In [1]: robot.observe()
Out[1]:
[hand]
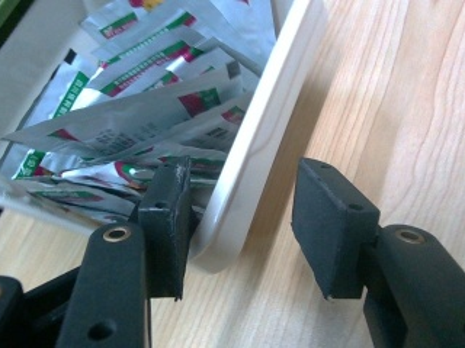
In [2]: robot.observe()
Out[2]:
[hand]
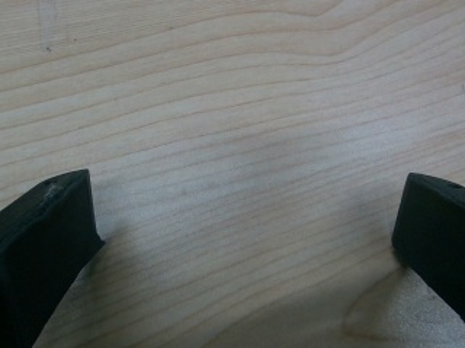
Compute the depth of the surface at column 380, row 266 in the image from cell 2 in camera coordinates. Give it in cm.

Approximately 9.8 centimetres

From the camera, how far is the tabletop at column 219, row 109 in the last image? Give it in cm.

Approximately 12.2 centimetres

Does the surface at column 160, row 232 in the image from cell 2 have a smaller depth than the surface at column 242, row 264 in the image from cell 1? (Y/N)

Y

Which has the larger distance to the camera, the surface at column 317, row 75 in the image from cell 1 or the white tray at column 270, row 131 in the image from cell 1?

The surface at column 317, row 75 in the image from cell 1

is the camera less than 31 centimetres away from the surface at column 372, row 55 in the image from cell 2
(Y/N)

Y

